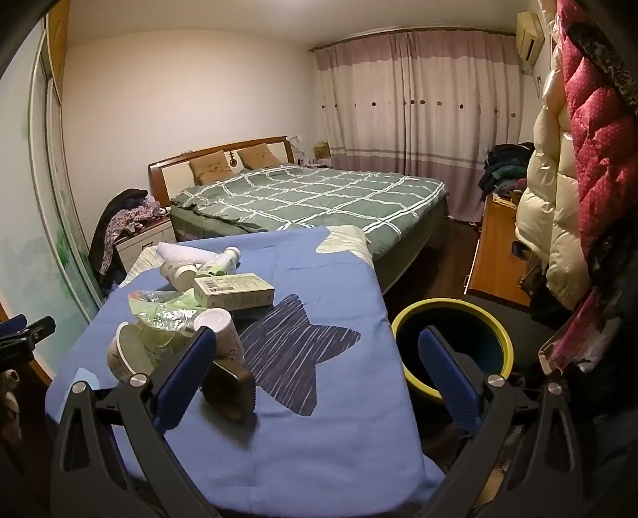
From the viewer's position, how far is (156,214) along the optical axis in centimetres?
185.5

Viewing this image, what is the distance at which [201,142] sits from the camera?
2.257m

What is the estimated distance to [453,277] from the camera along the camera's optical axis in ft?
5.953

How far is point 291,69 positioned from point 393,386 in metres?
3.845

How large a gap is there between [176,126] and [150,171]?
22.14 inches

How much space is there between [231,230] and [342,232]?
0.943 metres

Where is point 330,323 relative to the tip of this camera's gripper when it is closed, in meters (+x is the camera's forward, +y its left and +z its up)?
(0.220, -0.019, -0.054)

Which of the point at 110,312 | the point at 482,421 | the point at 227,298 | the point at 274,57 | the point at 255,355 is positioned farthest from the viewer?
the point at 274,57

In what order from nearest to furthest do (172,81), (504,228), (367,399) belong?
(367,399) < (504,228) < (172,81)

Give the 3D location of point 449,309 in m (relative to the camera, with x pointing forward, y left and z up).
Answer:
(0.427, -0.262, -0.096)

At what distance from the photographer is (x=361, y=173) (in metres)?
2.422

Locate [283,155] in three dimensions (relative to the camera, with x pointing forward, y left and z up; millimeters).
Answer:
(3070, 449, 1422)

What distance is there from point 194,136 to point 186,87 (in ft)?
1.976

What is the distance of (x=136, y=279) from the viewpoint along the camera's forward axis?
1.639 feet

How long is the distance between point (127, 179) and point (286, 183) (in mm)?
1640

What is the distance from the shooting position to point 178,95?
1.843 meters

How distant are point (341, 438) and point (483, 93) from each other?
3.207m

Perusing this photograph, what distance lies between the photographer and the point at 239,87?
91.32 inches

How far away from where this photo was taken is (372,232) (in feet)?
3.426

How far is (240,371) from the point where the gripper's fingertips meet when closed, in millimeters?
137

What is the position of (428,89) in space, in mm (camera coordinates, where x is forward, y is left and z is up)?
(2174, -1342, 2051)

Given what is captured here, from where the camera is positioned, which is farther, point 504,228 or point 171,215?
point 171,215

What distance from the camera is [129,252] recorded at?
1.642m

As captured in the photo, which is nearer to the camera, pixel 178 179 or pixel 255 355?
pixel 255 355

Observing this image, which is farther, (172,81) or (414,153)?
(414,153)

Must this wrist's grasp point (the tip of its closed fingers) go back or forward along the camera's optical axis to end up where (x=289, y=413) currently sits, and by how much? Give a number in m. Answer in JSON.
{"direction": "forward", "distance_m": 0.097}

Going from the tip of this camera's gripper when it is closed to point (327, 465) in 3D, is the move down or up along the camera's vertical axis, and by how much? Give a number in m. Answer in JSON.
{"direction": "down", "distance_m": 0.156}
